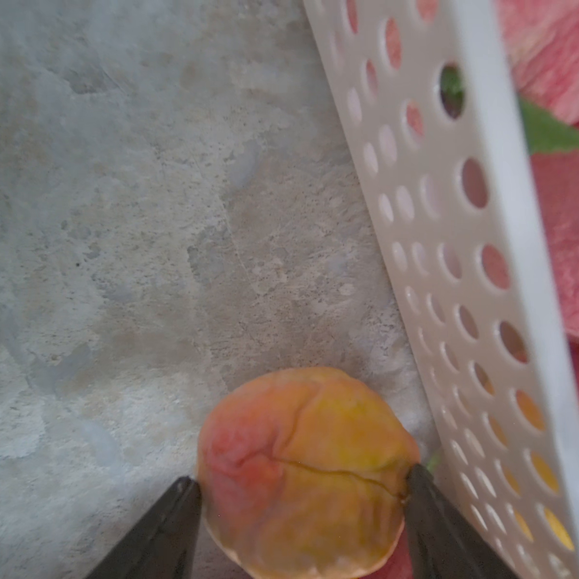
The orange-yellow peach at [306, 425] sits 0.8in from the gripper's fingertips.
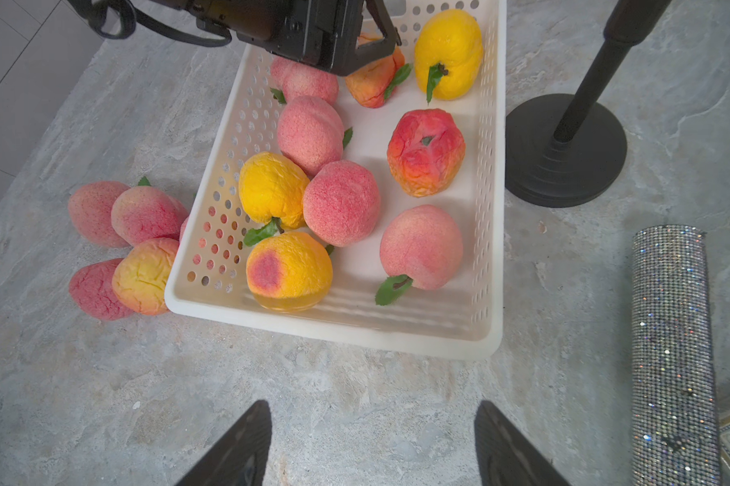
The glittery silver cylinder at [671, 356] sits 8.6in from the gripper's fingertips.
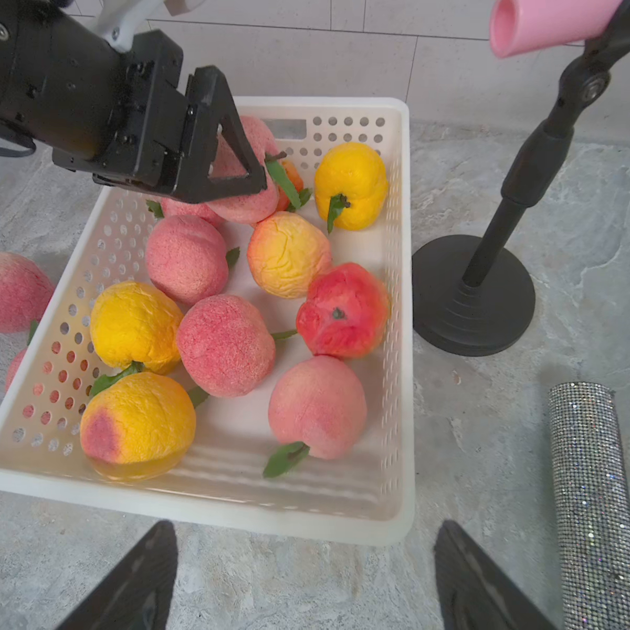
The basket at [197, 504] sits 4.6in from the gripper's fingertips.
